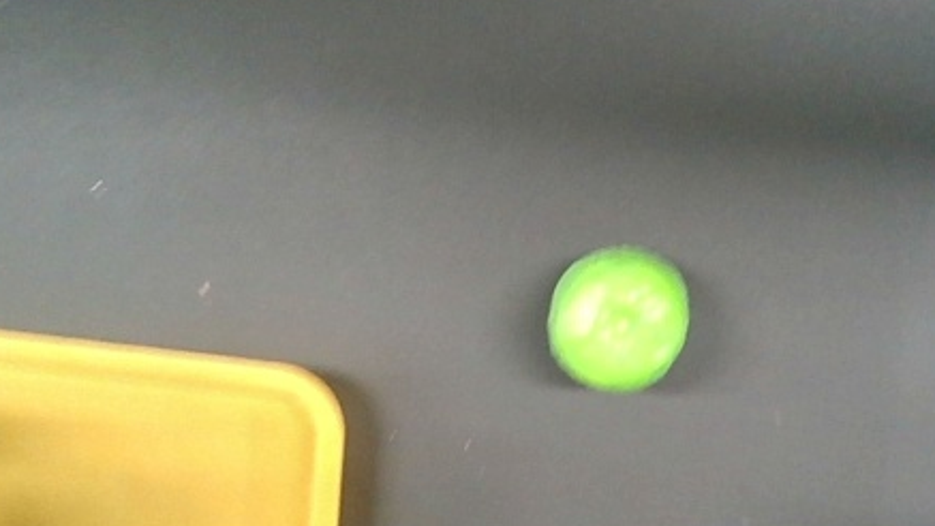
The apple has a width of 7 cm.
